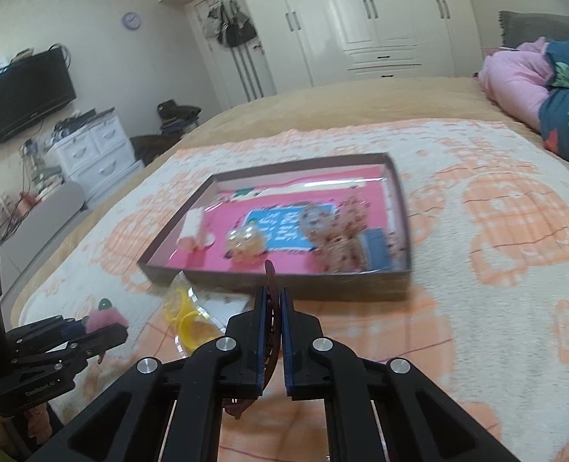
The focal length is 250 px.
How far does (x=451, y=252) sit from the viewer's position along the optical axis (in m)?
0.208

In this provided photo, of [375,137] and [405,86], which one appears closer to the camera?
[375,137]

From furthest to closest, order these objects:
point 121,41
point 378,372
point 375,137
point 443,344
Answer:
1. point 121,41
2. point 375,137
3. point 443,344
4. point 378,372

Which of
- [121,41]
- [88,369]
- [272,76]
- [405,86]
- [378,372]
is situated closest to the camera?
[378,372]

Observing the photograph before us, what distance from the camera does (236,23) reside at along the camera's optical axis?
7.467 ft

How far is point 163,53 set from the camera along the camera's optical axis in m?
2.031

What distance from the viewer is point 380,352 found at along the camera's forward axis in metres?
0.161

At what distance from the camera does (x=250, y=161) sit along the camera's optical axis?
529mm

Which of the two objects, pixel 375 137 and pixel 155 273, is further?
pixel 375 137

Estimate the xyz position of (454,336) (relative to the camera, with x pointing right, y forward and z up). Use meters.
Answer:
(0.129, 0.145, -0.078)

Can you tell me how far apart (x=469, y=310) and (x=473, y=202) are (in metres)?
0.163

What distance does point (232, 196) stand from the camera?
0.425m

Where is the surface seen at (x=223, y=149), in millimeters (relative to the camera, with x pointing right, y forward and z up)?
(-172, 682, 235)

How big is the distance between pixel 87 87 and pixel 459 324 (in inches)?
93.03

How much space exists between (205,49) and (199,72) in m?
0.386

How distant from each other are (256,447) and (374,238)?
0.602 ft

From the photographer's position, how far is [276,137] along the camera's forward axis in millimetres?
619

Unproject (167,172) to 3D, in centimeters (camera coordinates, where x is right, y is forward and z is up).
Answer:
(-33.5, 65.6, 16.8)

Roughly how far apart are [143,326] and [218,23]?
3493 millimetres

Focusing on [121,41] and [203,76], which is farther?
[203,76]

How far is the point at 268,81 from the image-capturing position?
278.3cm

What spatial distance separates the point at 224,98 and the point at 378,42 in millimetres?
2166

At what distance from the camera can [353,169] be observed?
36.1cm
